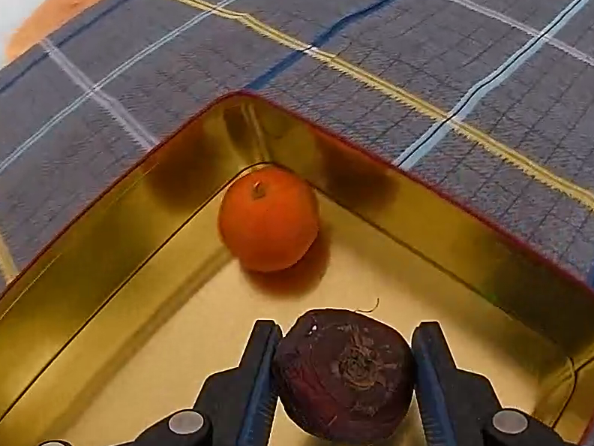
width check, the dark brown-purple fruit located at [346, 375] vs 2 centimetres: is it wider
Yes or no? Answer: yes
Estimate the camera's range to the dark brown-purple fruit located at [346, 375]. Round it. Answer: Estimated at 10 centimetres.
